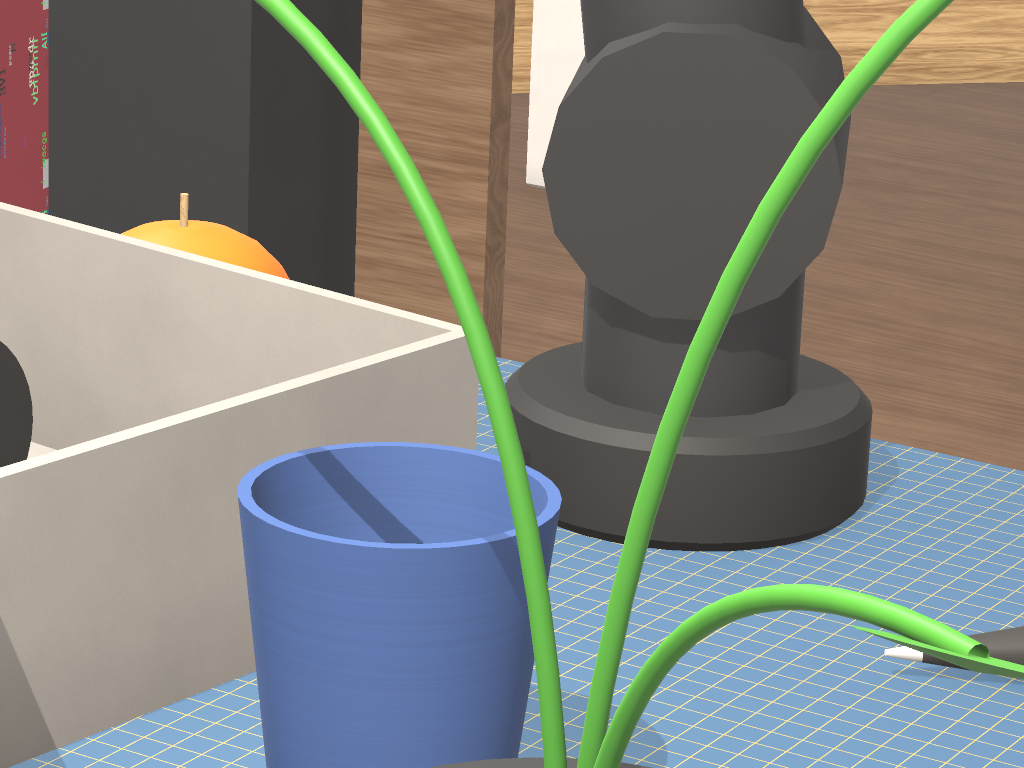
Looking at this photo, would you say point column 388, row 762 is nearer to the camera than point column 898, row 715?
=> Yes
How far away from the viewer does point column 339, row 567 sit (m)?
=> Depth: 0.725 metres.
Compared with point column 56, row 54, is point column 403, row 508 farther from the camera?
=> No
